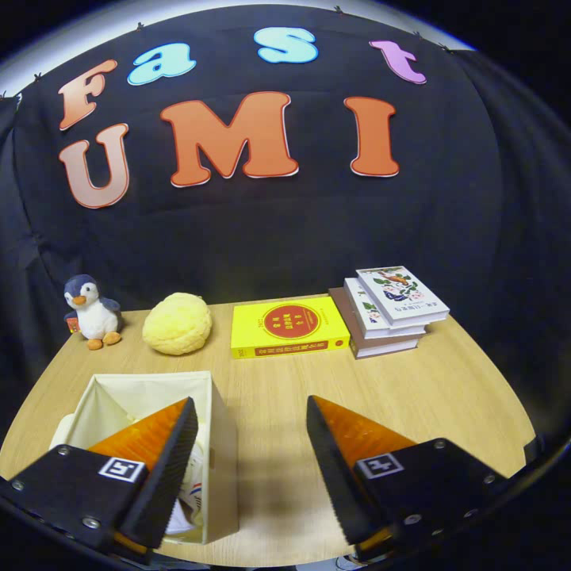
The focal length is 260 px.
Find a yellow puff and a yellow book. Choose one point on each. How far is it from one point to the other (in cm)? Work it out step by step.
Yellow puff: pixel (178, 323), depth ≈ 53.7 cm
Yellow book: pixel (289, 326), depth ≈ 56.8 cm
Difference in the image plane ≈ 24.0 cm
Depth difference = 56.8 - 53.7 = 3.1 cm
Distance = sqrt(difference in the image plane^2 + depth difference^2) = sqrt(24.0^2 + 3.1^2) = 24.2 cm
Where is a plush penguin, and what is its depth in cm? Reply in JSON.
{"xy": [93, 311], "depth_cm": 60.0}
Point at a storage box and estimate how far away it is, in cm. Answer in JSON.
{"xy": [146, 396], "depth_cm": 33.4}
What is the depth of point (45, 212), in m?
0.73
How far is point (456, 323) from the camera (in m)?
0.51
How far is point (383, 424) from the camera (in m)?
0.34
